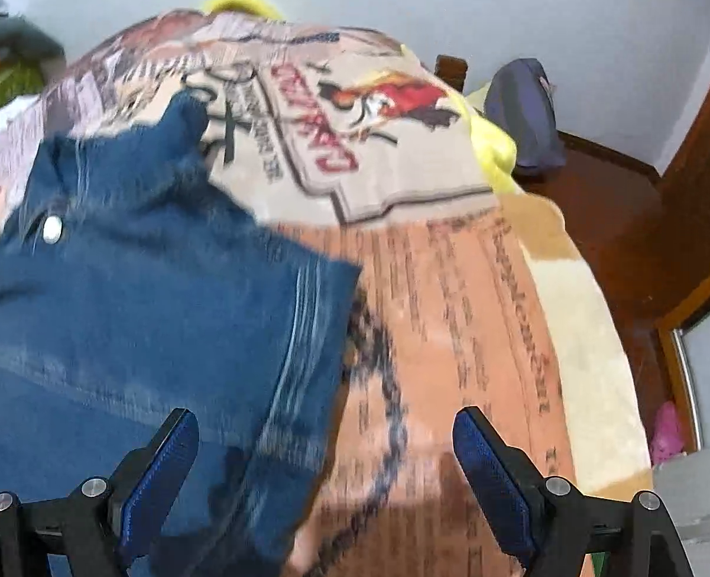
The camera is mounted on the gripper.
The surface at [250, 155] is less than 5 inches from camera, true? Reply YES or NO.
NO.

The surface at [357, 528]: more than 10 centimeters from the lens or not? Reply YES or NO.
YES.

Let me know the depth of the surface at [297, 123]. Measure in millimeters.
313 millimeters.

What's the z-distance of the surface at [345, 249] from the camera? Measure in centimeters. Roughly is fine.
25 centimeters.

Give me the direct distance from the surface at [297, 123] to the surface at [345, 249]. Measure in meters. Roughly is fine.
0.15 meters.

